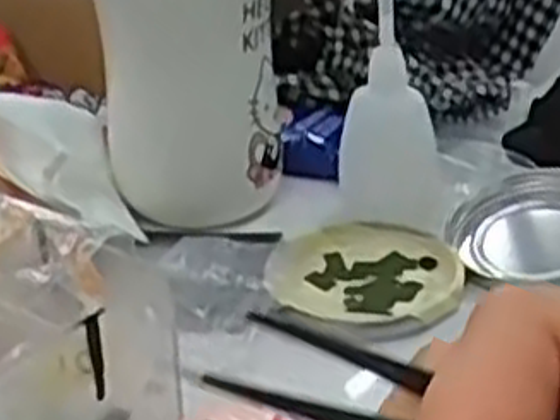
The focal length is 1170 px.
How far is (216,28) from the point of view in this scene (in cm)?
49.8

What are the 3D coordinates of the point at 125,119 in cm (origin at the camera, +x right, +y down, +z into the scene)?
(-6.6, -3.9, 53.2)

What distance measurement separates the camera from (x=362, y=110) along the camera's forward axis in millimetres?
508

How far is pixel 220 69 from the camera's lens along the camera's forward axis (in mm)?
508

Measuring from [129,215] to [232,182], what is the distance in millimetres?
47

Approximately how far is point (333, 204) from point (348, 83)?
3.45 inches

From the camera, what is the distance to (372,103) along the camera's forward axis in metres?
0.505

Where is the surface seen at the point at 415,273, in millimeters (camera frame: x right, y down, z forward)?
(57, 27, 490)

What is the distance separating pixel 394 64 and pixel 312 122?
0.367 feet

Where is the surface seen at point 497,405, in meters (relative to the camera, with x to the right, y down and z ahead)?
(0.028, 0.026, 0.150)

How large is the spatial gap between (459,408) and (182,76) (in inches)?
14.73

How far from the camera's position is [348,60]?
60.4 cm

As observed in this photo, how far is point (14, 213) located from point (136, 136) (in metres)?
0.135

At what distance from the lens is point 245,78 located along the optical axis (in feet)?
1.685

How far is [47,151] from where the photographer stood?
1.624ft

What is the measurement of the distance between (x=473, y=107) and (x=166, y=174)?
16.7cm

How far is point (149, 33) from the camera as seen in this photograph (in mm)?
503

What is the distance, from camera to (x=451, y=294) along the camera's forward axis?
1.511 feet
